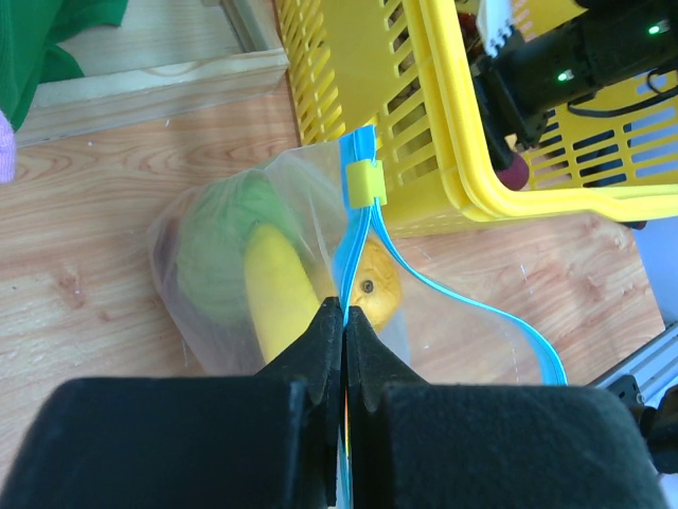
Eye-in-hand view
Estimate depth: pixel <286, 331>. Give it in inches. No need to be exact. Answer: 8
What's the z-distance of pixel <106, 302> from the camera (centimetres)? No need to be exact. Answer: 31
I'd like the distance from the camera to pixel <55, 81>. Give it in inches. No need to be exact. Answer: 11
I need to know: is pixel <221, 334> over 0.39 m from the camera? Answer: Nope
